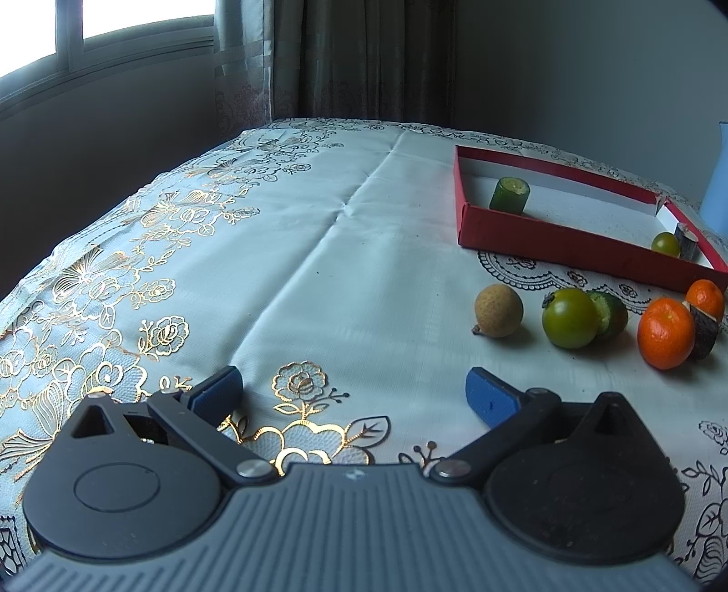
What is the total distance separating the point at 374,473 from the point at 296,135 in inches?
21.40

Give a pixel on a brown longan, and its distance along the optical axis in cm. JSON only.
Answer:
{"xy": [499, 311], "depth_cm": 16.5}

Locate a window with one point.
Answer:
(136, 17)

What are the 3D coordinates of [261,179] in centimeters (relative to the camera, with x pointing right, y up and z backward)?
(-10.6, 12.3, -35.8)

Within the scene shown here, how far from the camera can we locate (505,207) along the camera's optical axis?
0.28m

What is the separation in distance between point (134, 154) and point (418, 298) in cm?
76.2

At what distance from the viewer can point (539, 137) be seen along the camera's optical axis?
1.03 meters

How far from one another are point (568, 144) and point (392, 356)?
1230 mm

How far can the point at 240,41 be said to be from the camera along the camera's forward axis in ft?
1.92

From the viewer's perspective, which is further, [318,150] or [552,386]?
[318,150]

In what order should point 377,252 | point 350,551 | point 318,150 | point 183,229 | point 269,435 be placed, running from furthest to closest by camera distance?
point 318,150 → point 183,229 → point 377,252 → point 269,435 → point 350,551

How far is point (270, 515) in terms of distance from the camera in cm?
4.7

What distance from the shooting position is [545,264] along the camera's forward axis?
23.4 centimetres

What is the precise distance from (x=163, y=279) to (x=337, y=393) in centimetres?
15.4

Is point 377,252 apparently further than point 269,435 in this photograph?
Yes

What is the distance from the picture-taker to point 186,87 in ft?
2.09

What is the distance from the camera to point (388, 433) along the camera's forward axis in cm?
13.1

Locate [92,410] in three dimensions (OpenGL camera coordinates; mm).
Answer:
(-77, -35, -72)

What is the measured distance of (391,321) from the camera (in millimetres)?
185
